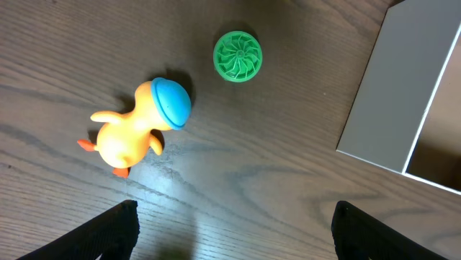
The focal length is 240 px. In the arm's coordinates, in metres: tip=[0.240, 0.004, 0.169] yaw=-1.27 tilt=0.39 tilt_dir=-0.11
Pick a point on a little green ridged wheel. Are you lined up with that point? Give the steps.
Little green ridged wheel: at (238, 55)
Where the gripper would land: (205, 143)
Error right in the picture ≈ 0.032 m
Error up in the picture ≈ 0.095 m
Picture right, in the arm's axes = (cos(yaw), sin(yaw)) = (cos(-1.27), sin(-1.27)) = (0.296, -0.955)
Picture up, in the arm's axes = (-sin(yaw), cos(yaw)) = (0.955, 0.296)
Move = error right × picture right + error up × picture up = 0.032 × (0.296, -0.955) + 0.095 × (0.955, 0.296) = (0.100, -0.002) m
Goal = tip + move = (0.240, 0.004) + (0.100, -0.002) = (0.340, 0.002) m
Length of the move = √(0.100² + (-0.002)²) = 0.100 m
Lined up (within 0.02 m)? 0.100 ≥ 0.02, so no
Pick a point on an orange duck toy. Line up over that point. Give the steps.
Orange duck toy: at (160, 113)
Where the gripper would land: (205, 143)
Error right in the picture ≈ -0.043 m
Error up in the picture ≈ 0.037 m
Picture right, in the arm's axes = (cos(yaw), sin(yaw)) = (cos(-1.27), sin(-1.27)) = (0.296, -0.955)
Picture up, in the arm's axes = (-sin(yaw), cos(yaw)) = (0.955, 0.296)
Move = error right × picture right + error up × picture up = -0.043 × (0.296, -0.955) + 0.037 × (0.955, 0.296) = (0.023, 0.052) m
Goal = tip + move = (0.240, 0.004) + (0.023, 0.052) = (0.263, 0.056) m
Length of the move = √(0.023² + 0.052²) = 0.057 m
Lined up to begin with (within 0.02 m)? 0.057 ≥ 0.02, so no
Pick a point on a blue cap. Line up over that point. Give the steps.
Blue cap: at (170, 96)
Where the gripper would land: (205, 143)
Error right in the picture ≈ -0.034 m
Error up in the picture ≈ 0.052 m
Picture right, in the arm's axes = (cos(yaw), sin(yaw)) = (cos(-1.27), sin(-1.27)) = (0.296, -0.955)
Picture up, in the arm's axes = (-sin(yaw), cos(yaw)) = (0.955, 0.296)
Move = error right × picture right + error up × picture up = -0.034 × (0.296, -0.955) + 0.052 × (0.955, 0.296) = (0.040, 0.048) m
Goal = tip + move = (0.240, 0.004) + (0.040, 0.048) = (0.280, 0.052) m
Length of the move = √(0.040² + 0.048²) = 0.062 m
Lined up to begin with (within 0.02 m)? 0.062 ≥ 0.02, so no
